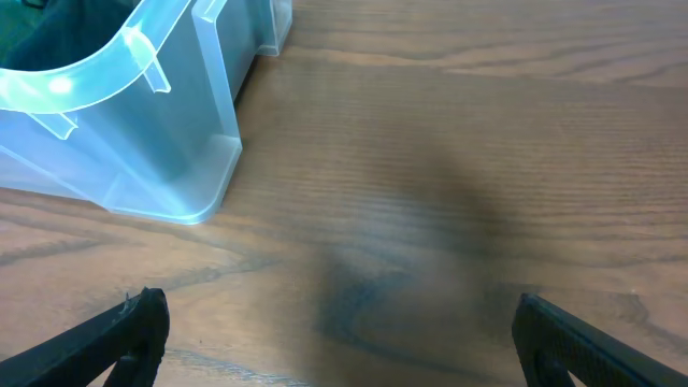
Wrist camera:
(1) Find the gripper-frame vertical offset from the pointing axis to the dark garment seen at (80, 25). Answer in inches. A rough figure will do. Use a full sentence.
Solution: The TCP, moving up or down in the gripper's frame to center on the dark garment seen at (80, 25), needs to go 3 in up.
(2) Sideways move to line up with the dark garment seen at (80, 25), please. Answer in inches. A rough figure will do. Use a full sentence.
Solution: The left/right displacement of the dark garment seen at (80, 25) relative to the tool tip is 6 in to the left.
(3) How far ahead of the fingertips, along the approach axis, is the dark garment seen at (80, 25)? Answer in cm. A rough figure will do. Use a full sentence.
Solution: The dark garment seen at (80, 25) lies ahead of the gripper tips, along the gripper axis, by 15 cm.
